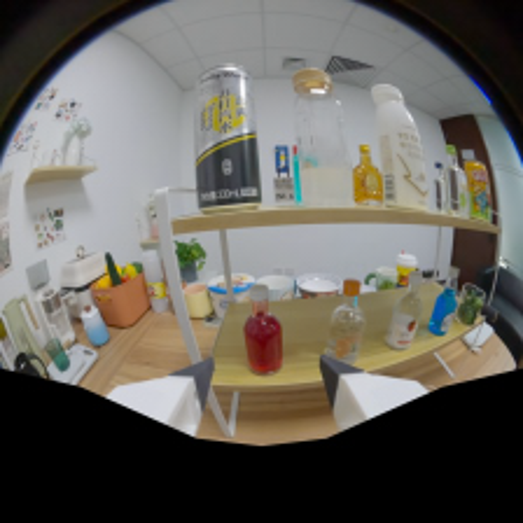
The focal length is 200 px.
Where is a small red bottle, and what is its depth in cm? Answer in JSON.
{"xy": [262, 342], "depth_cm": 18.3}
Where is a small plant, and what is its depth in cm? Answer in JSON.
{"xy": [187, 255], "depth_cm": 131.1}
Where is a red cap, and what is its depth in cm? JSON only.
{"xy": [351, 288], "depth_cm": 18.0}
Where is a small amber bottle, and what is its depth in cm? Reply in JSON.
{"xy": [367, 178], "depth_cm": 24.4}
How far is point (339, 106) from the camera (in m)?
0.132
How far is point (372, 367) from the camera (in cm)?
18.2
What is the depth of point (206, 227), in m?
0.139
